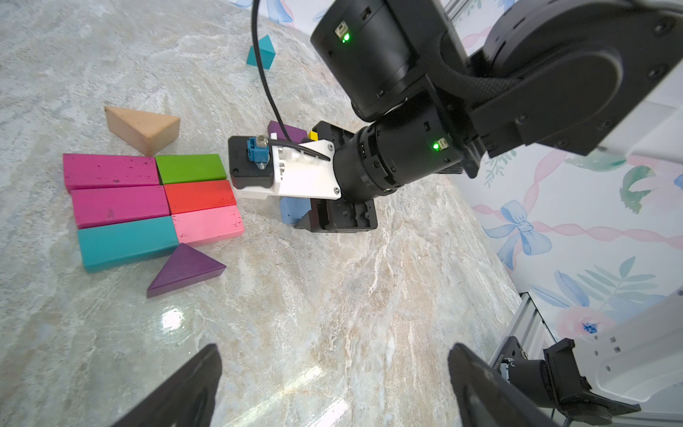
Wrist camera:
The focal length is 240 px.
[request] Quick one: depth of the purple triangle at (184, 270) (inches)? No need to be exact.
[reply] about 8 inches
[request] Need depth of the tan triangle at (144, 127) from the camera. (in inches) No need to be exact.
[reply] about 9 inches
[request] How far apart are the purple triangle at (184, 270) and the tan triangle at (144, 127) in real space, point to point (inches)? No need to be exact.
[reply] about 5 inches
